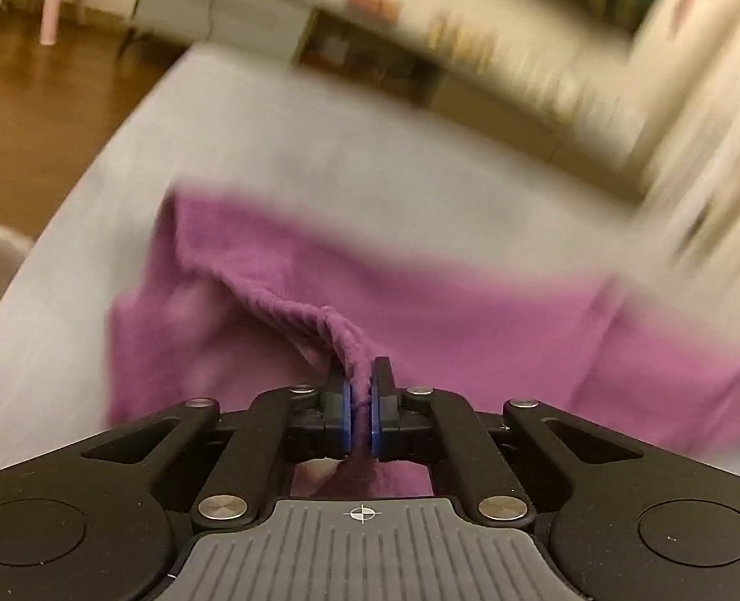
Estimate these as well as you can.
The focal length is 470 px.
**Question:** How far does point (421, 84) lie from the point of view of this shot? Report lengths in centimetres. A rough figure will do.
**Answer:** 169

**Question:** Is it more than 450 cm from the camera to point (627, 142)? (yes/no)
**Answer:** no

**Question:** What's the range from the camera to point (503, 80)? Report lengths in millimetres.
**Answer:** 1655

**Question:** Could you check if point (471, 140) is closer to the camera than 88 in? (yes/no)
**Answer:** yes

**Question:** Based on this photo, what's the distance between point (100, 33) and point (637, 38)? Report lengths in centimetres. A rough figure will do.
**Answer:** 237

